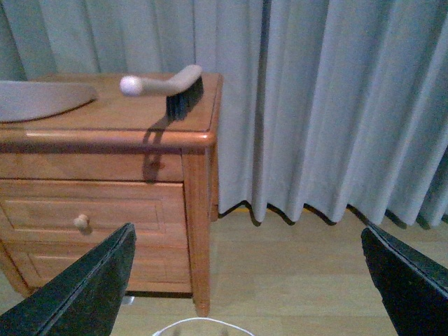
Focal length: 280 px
Prompt: The long beige handle at (133,85) — how much sideways and how much up or down to line up?
[A] left by 4.0 inches, up by 0.1 inches
[B] right by 4.0 inches, up by 0.1 inches
Response: A

Prompt: In this image, is the brush less than 20 inches from the tips of the fingers?
[A] No
[B] Yes
Response: B

Prompt: I need the approach-axis distance from the fingertips to the long beige handle at (133,85).
[A] 17.9 inches
[B] 12.3 inches
[C] 5.8 inches
[D] 8.5 inches
Response: D

